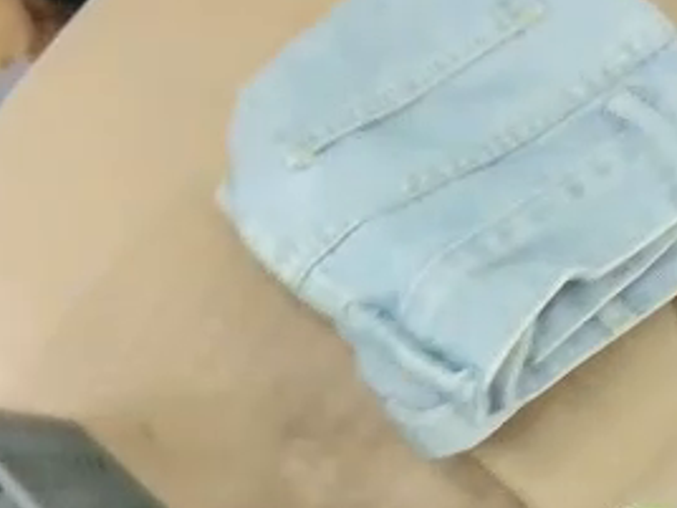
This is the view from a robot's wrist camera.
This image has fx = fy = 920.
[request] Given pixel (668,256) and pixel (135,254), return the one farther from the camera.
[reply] pixel (135,254)
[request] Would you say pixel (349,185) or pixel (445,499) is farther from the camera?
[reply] pixel (445,499)
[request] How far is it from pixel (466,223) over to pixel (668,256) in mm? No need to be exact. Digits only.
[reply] 86
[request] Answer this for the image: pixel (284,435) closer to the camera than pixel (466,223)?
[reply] no
